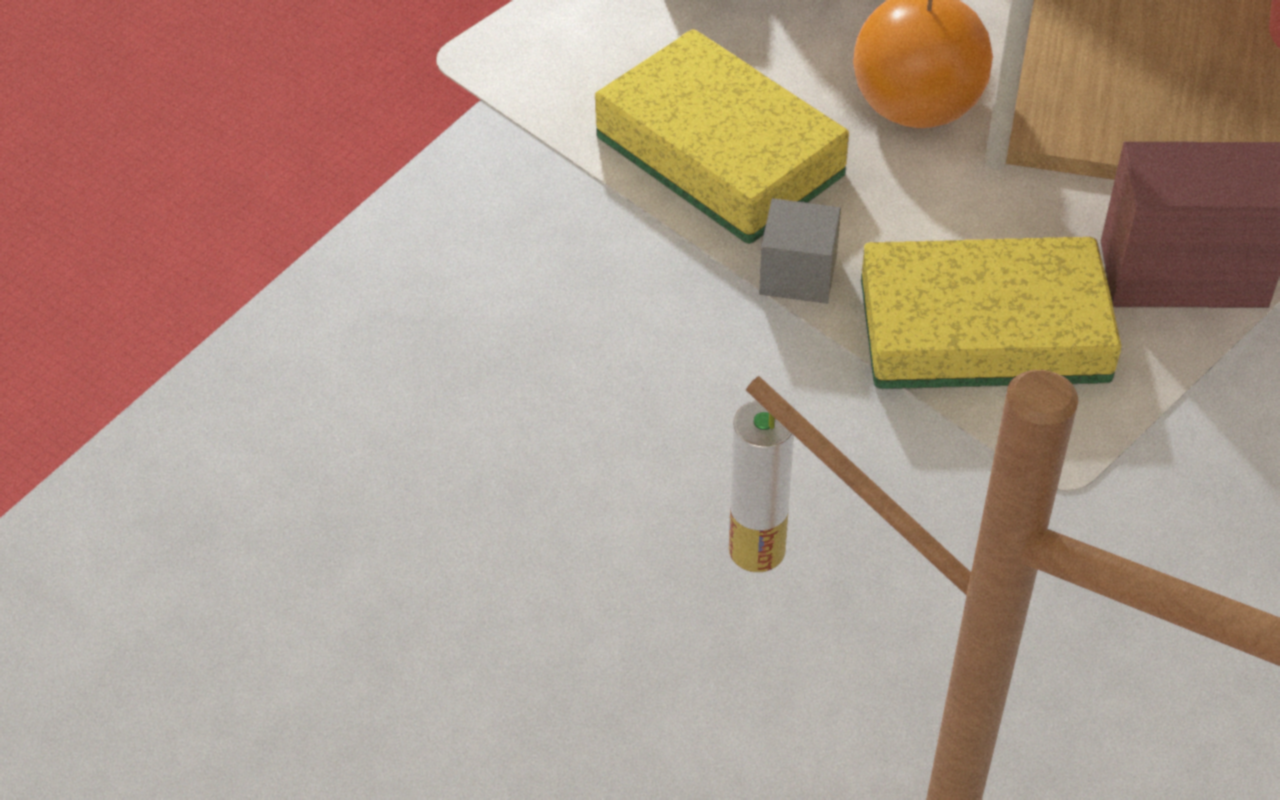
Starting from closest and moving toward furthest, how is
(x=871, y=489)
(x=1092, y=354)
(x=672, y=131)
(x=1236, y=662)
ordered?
(x=871, y=489)
(x=1236, y=662)
(x=1092, y=354)
(x=672, y=131)

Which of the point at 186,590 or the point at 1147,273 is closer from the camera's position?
the point at 186,590

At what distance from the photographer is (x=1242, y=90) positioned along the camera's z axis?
1057mm

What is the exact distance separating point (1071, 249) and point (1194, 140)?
120mm

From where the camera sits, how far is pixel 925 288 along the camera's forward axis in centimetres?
95.0

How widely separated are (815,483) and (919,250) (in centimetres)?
13.3

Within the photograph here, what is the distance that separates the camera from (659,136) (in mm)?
1011

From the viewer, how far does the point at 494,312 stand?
0.980 m

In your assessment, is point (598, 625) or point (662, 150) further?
point (662, 150)

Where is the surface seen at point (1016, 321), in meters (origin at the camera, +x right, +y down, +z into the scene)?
(0.174, -0.036, 0.936)

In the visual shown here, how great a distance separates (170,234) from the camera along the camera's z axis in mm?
2244

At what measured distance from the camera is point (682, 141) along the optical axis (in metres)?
1.008

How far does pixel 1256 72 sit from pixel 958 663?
58.8cm

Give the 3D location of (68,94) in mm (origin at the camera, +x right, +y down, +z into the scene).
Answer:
(-675, -361, 2393)

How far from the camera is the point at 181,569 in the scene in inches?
34.91

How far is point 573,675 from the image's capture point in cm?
85.0

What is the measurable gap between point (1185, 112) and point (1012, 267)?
0.534ft
